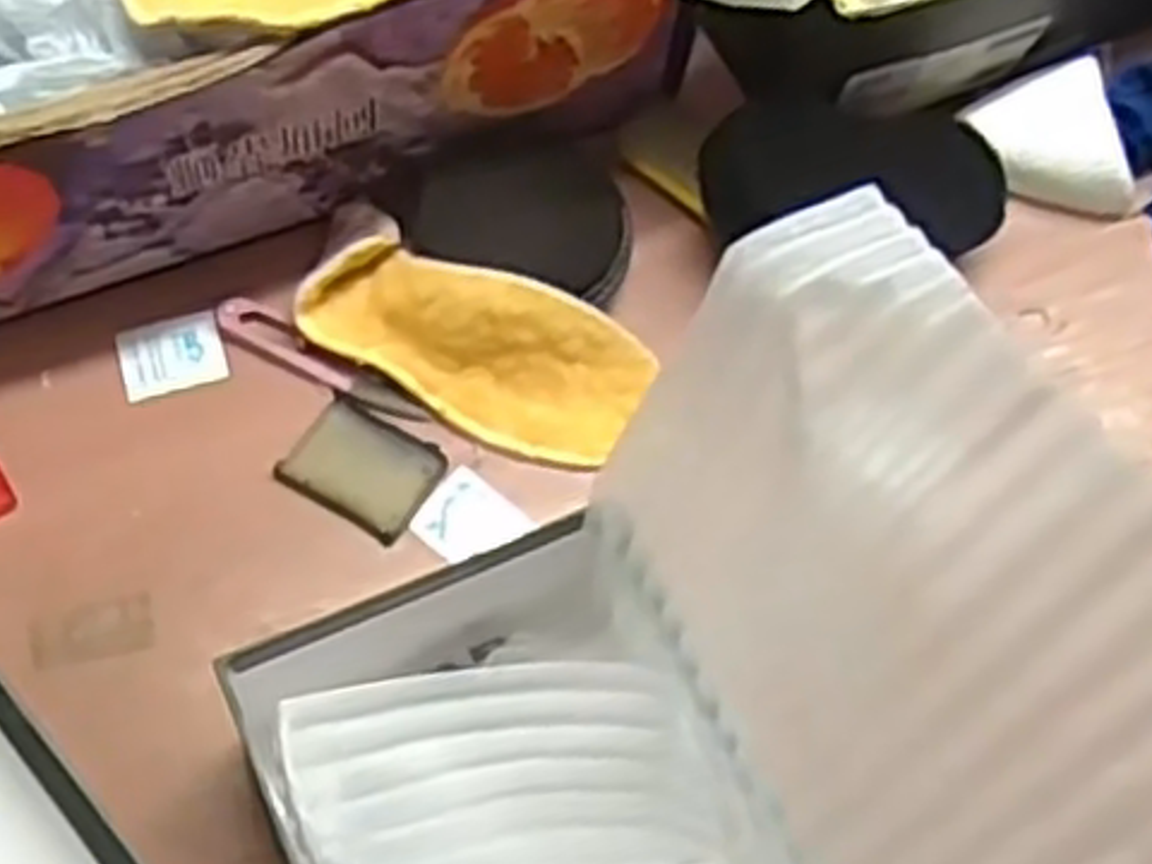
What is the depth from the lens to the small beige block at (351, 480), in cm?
66.3
